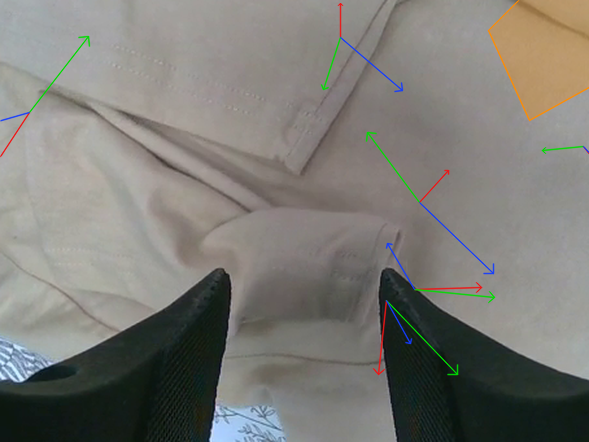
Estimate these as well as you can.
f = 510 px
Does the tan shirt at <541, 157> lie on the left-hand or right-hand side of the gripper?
Right.
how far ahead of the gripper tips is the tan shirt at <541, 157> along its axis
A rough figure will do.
50 millimeters.
